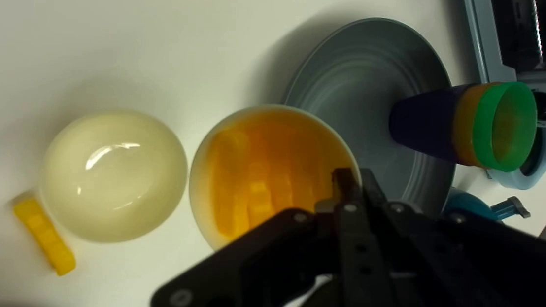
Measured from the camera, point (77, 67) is 234 mm away.
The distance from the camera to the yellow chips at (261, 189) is 175 mm.
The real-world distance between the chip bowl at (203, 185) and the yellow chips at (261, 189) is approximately 28 mm.
